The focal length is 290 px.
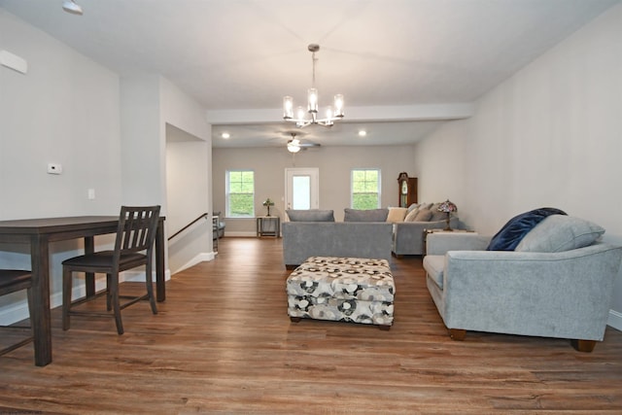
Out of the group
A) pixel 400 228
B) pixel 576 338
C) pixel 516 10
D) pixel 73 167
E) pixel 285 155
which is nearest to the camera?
pixel 576 338

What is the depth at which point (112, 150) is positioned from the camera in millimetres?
3479

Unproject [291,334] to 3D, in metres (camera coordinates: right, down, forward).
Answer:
(-0.15, 0.99, 2.21)

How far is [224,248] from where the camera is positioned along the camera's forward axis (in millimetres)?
6320

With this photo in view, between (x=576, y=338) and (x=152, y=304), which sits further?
(x=152, y=304)

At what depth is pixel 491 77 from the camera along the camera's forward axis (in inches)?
142

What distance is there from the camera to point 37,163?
260 cm

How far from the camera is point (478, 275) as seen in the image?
6.49 ft

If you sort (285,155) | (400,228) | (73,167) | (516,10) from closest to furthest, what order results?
(516,10), (73,167), (400,228), (285,155)

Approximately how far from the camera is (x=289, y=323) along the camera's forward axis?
2420 mm

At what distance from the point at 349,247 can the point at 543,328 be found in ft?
7.58

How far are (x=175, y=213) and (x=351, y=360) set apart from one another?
412 cm

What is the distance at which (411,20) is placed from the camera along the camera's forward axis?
240 cm

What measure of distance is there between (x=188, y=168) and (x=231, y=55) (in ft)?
7.96

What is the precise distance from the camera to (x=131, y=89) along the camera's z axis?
11.7 ft

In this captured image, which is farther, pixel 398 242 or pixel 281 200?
pixel 281 200

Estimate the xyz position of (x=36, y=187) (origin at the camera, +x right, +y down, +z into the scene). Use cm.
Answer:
(-250, -19, 260)

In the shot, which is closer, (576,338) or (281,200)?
(576,338)

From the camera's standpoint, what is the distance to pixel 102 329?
90.0 inches

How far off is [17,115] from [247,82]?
2.24m

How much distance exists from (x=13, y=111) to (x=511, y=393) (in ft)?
13.5

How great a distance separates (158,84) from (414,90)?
337 centimetres

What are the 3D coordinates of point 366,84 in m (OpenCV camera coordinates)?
(0.74, -1.63, 3.76)
